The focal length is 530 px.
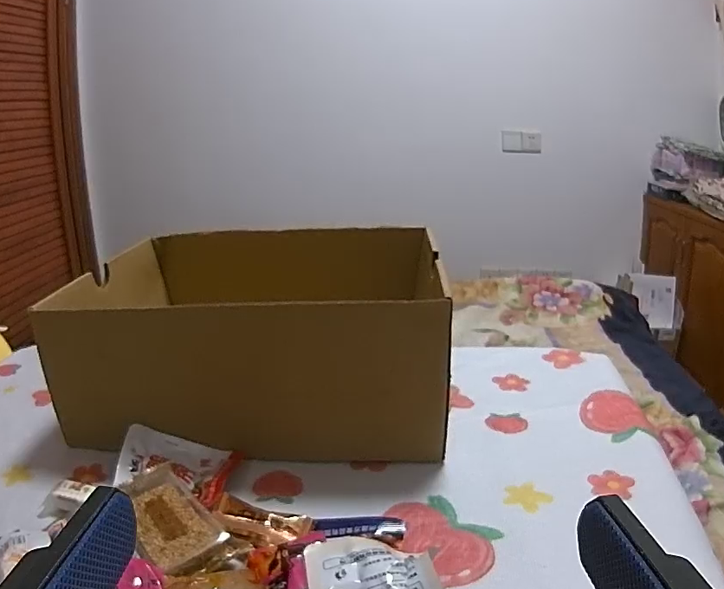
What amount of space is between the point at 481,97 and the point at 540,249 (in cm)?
70.9

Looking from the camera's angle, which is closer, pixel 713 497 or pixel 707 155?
pixel 713 497

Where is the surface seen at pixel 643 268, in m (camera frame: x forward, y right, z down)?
(2.186, 1.278, -0.141)

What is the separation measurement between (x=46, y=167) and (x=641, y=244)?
7.657ft

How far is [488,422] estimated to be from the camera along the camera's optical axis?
41.3 centimetres

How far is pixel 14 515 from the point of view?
0.296m

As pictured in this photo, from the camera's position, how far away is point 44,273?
1201mm

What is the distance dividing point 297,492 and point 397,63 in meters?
2.042

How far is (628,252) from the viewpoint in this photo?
2.238 metres

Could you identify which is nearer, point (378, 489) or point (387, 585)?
point (387, 585)

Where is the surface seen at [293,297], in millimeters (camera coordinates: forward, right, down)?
(569, -74, 3)

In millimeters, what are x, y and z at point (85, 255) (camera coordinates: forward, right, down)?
(1383, -791, -123)

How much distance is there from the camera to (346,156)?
2196 mm

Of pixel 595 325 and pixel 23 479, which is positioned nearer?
pixel 23 479

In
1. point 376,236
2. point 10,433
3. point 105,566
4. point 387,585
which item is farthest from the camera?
point 376,236

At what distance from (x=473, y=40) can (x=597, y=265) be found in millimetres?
1133

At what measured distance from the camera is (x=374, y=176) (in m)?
2.215

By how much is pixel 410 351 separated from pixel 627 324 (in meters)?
1.177

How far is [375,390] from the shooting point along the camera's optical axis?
0.345 meters

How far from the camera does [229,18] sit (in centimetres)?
201.9

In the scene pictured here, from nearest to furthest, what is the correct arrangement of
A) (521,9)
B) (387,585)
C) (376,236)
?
(387,585), (376,236), (521,9)

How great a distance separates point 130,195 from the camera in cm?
228.8

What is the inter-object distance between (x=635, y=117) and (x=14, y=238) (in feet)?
7.644
